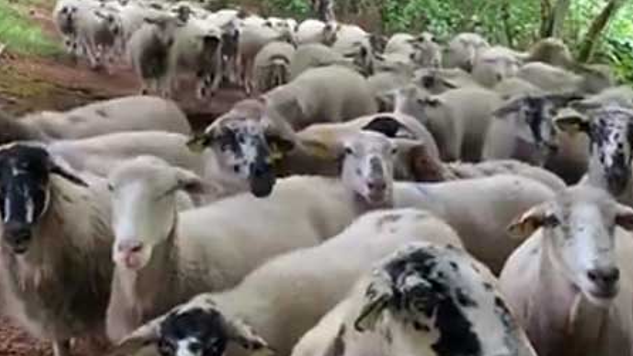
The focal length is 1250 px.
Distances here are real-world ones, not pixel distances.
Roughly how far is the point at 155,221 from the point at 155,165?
297 millimetres

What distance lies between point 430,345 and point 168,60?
11787 millimetres

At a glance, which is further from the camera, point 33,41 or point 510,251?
point 33,41

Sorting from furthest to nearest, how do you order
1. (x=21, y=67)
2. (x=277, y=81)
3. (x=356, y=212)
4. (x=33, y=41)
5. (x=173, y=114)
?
(x=33, y=41) → (x=21, y=67) → (x=277, y=81) → (x=173, y=114) → (x=356, y=212)

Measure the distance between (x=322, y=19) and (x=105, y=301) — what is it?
12.3 m

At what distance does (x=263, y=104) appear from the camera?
740 cm

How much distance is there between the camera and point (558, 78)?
36.1 ft

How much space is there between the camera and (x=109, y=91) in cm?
1539

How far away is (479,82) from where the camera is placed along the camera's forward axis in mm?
11239

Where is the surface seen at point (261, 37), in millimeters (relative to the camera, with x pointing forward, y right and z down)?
(15320, -668, -1717)

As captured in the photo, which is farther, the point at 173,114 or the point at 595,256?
the point at 173,114

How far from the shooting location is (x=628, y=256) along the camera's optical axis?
5.69 metres

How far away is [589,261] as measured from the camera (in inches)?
178

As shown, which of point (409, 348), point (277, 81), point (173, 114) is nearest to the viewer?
point (409, 348)

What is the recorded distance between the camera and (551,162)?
337 inches

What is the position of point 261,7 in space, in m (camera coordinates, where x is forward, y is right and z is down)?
(22.50, -0.98, -3.06)

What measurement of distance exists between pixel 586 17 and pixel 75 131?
11.3m

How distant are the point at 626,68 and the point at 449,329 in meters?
15.0

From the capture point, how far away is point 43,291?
5460mm

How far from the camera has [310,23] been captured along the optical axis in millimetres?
15897

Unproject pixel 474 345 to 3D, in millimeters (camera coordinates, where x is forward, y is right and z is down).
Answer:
(3120, 394, 417)

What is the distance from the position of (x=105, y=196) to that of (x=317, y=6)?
12.1 m
